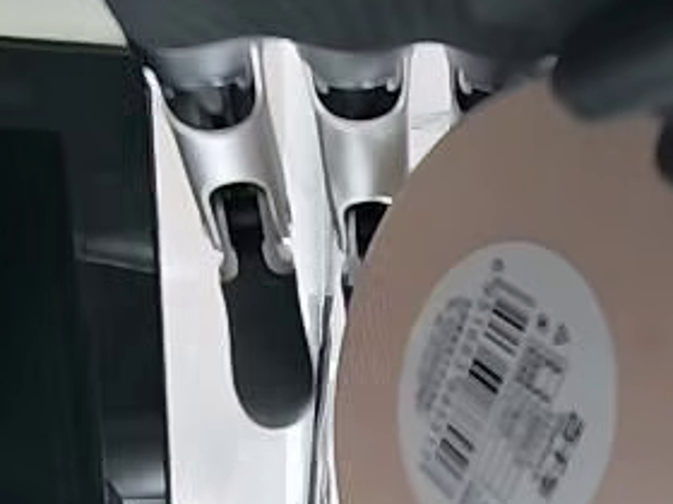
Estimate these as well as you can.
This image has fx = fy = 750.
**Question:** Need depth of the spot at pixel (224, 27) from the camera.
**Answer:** 9.4 cm

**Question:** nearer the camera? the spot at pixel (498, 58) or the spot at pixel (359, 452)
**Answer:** The spot at pixel (498, 58)

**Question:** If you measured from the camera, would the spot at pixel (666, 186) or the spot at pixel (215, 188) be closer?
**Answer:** The spot at pixel (666, 186)

